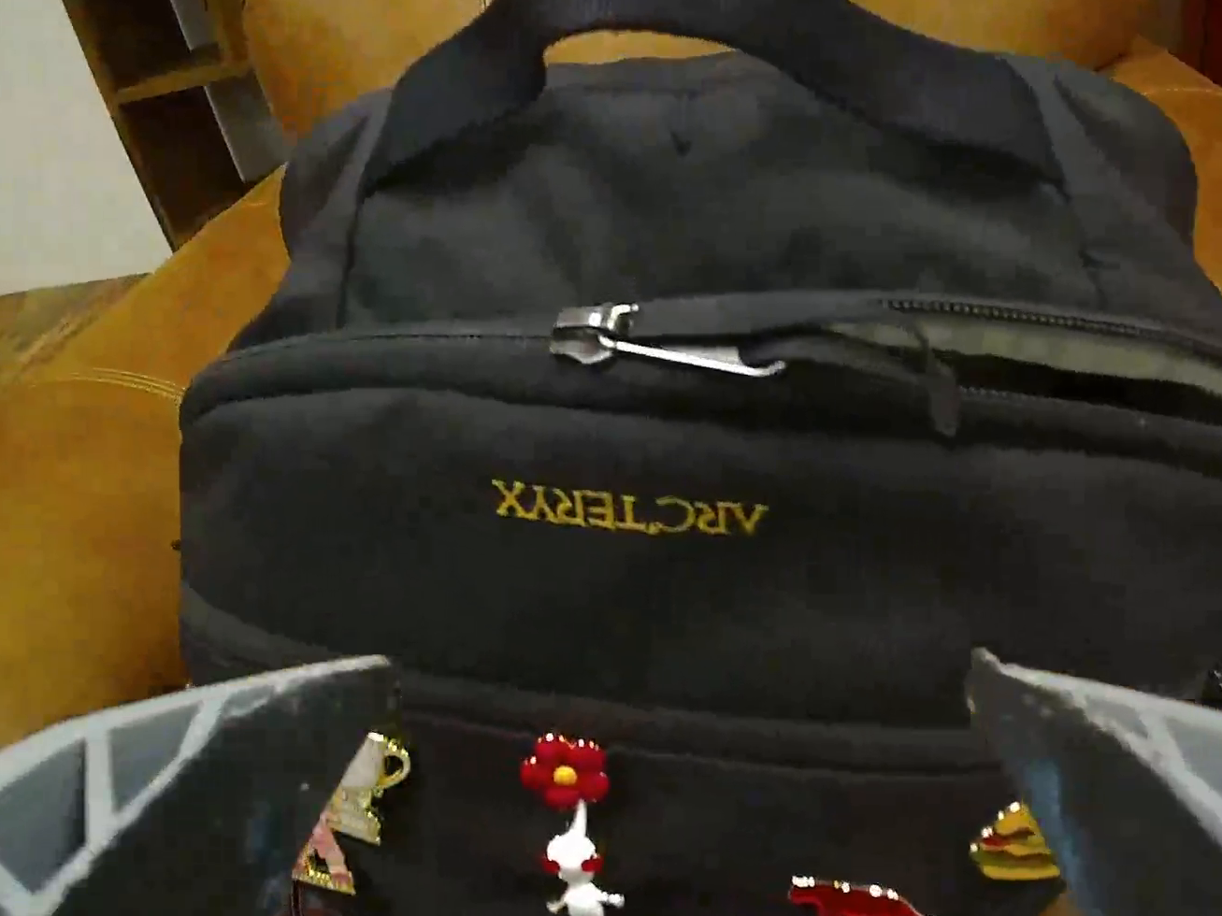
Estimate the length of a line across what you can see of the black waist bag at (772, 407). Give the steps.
Real size ~ 25.4 cm
Edges: (346, 904), (1068, 65)
Size in pixels = sqrt((1068 - 346)**2 + (904 - 65)**2) = 1107 px
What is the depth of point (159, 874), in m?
0.069
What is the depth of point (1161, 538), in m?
0.156
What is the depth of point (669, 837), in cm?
18.0
